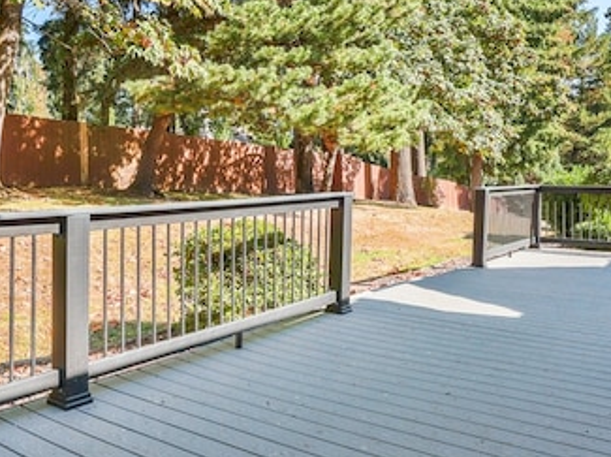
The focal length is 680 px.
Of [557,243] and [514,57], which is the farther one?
[514,57]

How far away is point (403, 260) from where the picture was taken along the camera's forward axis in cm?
955

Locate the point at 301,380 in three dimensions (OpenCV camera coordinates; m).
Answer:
(-0.03, 0.77, 3.57)

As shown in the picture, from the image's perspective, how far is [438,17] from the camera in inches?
541

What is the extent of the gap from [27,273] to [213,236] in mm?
3239

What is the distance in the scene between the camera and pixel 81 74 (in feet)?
55.0

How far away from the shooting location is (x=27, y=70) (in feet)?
50.4

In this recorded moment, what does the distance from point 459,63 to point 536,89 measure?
424cm

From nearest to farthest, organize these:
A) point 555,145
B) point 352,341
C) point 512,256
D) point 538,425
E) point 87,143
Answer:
1. point 538,425
2. point 352,341
3. point 512,256
4. point 87,143
5. point 555,145

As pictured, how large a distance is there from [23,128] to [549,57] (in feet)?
44.4

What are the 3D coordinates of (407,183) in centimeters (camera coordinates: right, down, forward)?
(268, -126, 1875)

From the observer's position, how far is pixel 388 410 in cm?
322

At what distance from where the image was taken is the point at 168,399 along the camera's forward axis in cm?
321

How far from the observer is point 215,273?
500 centimetres

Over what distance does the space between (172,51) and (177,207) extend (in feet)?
21.0

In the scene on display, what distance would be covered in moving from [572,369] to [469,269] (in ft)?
11.4

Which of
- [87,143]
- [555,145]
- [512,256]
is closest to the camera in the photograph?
[512,256]

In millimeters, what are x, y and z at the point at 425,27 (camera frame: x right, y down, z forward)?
(2302, -3919, 13241)

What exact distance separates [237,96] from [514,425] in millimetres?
7888

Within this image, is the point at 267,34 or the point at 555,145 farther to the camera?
the point at 555,145

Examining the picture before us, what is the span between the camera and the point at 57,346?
297 cm

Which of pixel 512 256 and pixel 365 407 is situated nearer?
pixel 365 407

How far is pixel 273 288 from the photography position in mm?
4907
